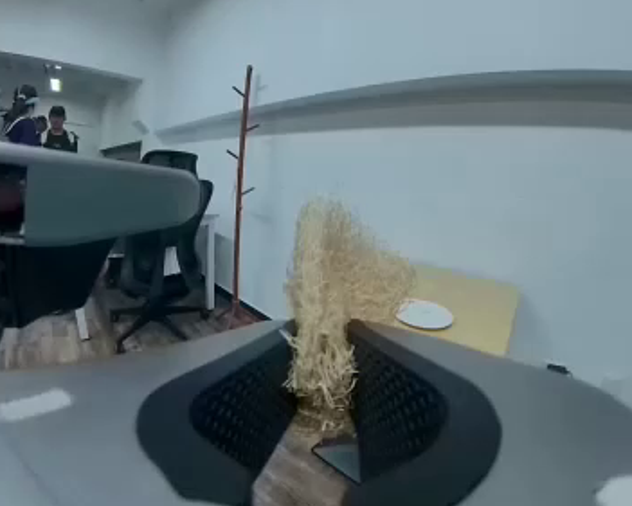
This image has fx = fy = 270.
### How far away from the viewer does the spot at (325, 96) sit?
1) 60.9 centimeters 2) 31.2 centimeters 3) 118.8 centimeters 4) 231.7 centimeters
3)

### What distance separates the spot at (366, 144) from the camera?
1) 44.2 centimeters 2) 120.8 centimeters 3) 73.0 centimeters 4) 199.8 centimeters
2)

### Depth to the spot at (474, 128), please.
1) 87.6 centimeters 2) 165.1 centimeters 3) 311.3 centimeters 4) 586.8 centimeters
1)

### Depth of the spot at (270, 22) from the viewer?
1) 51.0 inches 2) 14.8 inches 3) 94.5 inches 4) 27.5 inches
1)

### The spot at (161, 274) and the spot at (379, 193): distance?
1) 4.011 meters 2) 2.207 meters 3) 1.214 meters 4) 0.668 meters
3)

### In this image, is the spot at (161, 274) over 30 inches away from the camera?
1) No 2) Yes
2)

